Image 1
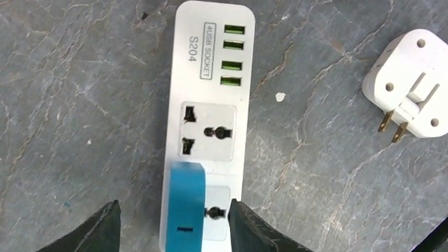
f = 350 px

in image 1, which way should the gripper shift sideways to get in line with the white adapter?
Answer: Right.
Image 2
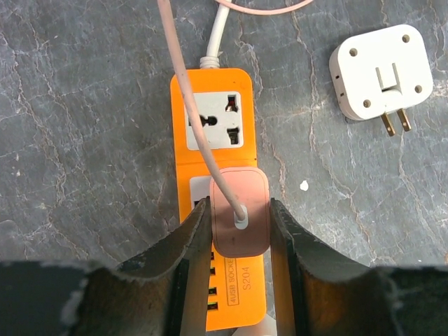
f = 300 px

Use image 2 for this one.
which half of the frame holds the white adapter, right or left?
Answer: Right.
